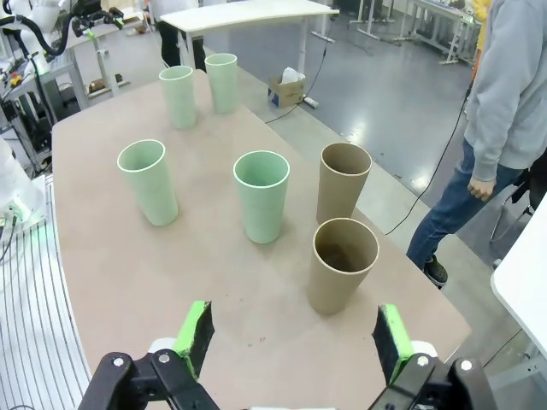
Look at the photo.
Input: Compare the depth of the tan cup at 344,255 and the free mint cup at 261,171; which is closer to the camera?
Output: The tan cup.
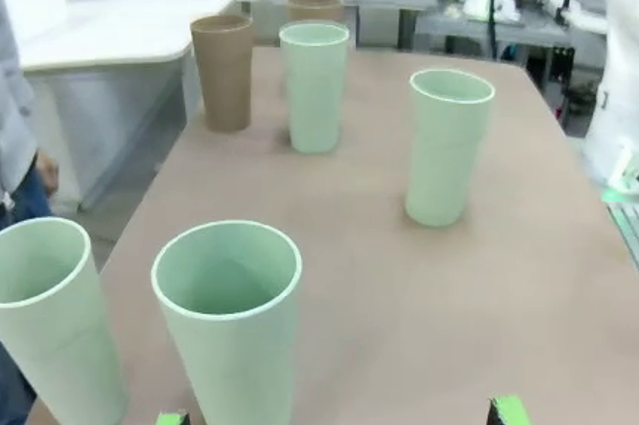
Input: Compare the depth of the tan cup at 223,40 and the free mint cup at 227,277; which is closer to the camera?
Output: The free mint cup.
